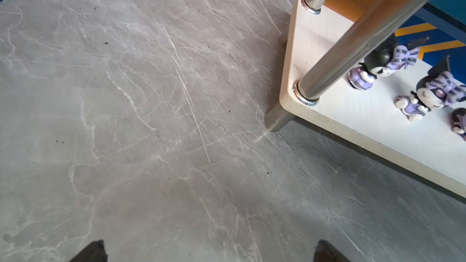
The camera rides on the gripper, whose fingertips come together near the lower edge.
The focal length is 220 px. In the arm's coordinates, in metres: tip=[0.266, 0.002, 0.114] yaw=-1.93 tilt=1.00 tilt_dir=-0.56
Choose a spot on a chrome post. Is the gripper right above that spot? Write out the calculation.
Chrome post: pixel (352, 48)
Where the gripper would land: (170, 257)
Gap right in the picture ≈ 0.108 m
Gap up in the picture ≈ 0.128 m
Picture right, in the arm's axes = (cos(yaw), sin(yaw)) = (cos(-1.93), sin(-1.93)) = (-0.352, -0.936)
Picture up, in the arm's axes = (-sin(yaw), cos(yaw)) = (0.936, -0.352)
Move = gap right × picture right + gap up × picture up = 0.108 × (-0.352, -0.936) + 0.128 × (0.936, -0.352) = (0.082, -0.146) m
Goal = tip + move = (0.266, 0.002) + (0.082, -0.146) = (0.348, -0.144) m
Distance to move = √(0.082² + (-0.146)²) = 0.167 m
Lined up (within 0.02 m)? 0.167 ≥ 0.02, so no
